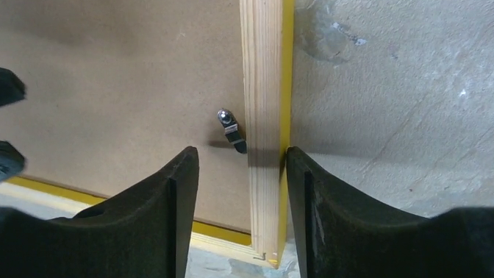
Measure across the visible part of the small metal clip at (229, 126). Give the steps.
Physical size ~ 2.4 cm
Opposite edges: (222, 109), (241, 153)
Size in pixels = sqrt((241 - 222)**2 + (153 - 109)**2) = 48 px
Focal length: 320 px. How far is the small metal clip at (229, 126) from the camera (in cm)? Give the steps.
Depth = focal length * physical size / size in pixels = 320 * 2.4 / 48 = 16.0 cm
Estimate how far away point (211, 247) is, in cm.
18.9
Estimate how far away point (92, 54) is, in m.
0.156
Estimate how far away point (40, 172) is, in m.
0.225
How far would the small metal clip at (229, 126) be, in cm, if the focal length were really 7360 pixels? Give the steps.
Depth = focal length * physical size / size in pixels = 7360 * 2.4 / 48 = 368.0 cm
